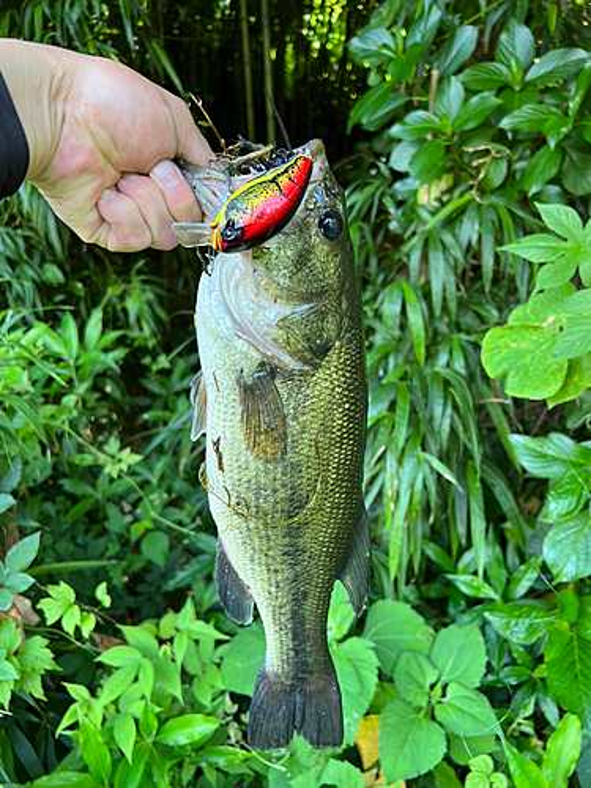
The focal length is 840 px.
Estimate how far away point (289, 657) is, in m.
0.65
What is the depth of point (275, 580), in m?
0.61
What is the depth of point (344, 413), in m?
0.58
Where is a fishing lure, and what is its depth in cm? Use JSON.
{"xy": [251, 197], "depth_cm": 46.0}
